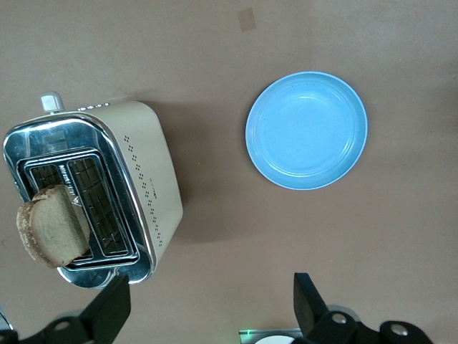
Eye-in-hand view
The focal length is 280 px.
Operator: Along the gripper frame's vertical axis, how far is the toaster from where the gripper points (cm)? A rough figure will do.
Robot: The TCP, moving up or down in the tool frame to center on the toaster, needs to go 8 cm up.
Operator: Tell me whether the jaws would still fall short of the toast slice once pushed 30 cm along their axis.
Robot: no
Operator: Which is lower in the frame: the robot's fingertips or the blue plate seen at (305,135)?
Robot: In the frame, the robot's fingertips appear lower than the blue plate seen at (305,135).
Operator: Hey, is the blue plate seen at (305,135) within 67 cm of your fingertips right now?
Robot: yes
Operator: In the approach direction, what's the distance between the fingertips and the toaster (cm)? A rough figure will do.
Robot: The toaster lies ahead of the gripper tips, along the gripper axis, by 17 cm.
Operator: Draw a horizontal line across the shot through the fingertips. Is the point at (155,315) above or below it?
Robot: The point at (155,315) appears below the fingertips in the shot.
